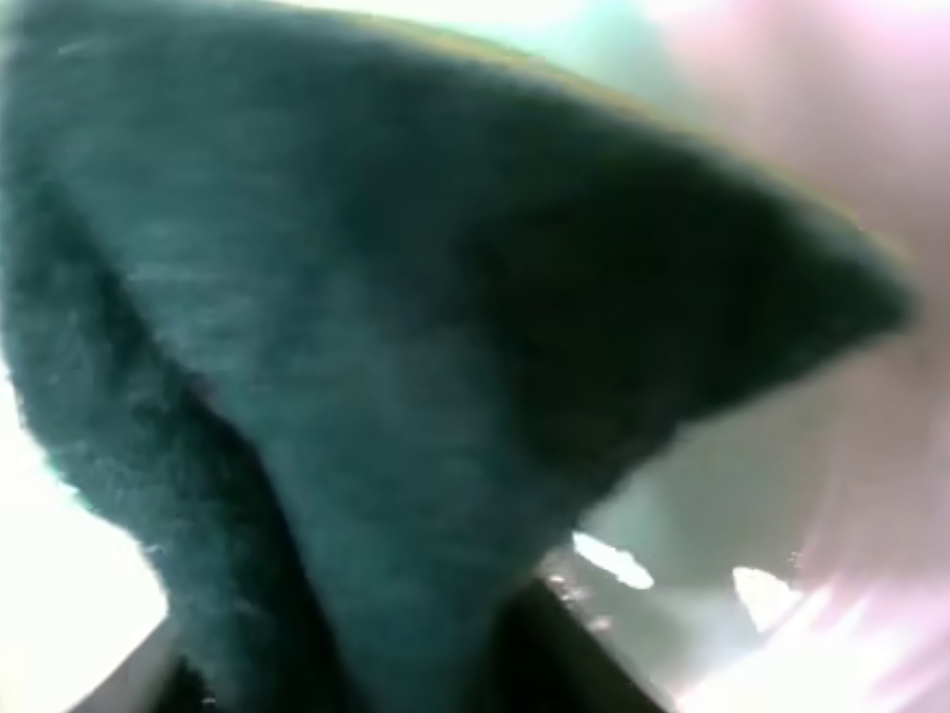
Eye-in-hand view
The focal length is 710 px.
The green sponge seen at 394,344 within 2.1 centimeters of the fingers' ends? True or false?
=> False
